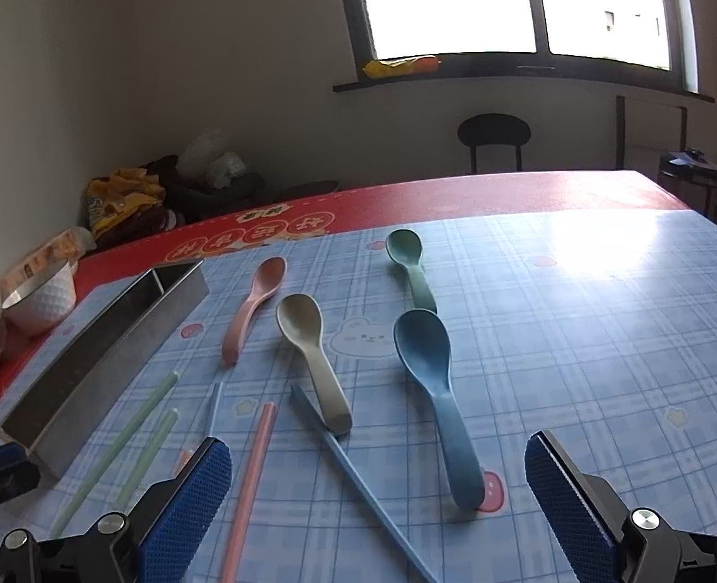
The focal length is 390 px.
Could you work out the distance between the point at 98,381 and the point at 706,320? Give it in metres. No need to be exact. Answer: 0.51 m or so.
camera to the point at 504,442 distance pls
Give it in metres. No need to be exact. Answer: The depth is 0.19 m.
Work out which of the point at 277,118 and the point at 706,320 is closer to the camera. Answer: the point at 706,320
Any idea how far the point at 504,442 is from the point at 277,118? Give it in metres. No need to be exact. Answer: Roughly 1.34 m in a straight line.
